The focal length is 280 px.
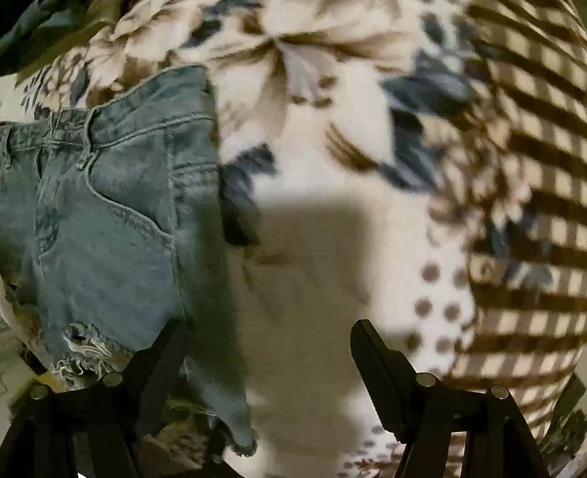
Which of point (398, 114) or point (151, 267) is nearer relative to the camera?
point (398, 114)

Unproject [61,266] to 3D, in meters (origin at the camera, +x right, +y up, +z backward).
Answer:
(-0.231, -0.026, -0.204)

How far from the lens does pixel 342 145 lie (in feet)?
0.48

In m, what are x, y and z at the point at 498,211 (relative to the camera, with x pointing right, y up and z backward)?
(0.120, 0.017, -0.128)

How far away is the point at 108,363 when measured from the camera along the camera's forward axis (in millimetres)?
219

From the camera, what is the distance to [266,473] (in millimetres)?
204

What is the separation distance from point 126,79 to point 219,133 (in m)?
0.11

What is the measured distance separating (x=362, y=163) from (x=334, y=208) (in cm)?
3.0

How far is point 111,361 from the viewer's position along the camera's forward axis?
217mm

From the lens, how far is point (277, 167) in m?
0.16

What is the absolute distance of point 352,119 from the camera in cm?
14.4

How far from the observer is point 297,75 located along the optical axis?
147 mm

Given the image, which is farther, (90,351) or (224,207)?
(90,351)

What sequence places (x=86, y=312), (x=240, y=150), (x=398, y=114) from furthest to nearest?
(x=86, y=312), (x=240, y=150), (x=398, y=114)

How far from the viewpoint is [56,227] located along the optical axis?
19.5 centimetres

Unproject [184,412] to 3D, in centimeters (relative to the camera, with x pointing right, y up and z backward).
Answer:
(-9.8, -16.2, -20.5)

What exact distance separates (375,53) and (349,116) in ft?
0.16

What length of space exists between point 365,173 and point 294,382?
144 mm

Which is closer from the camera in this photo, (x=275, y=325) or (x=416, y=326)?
(x=416, y=326)

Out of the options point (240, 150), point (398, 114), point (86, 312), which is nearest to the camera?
point (398, 114)

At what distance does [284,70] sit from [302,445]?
281 mm

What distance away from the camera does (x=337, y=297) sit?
0.16m

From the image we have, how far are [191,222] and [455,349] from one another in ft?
0.61
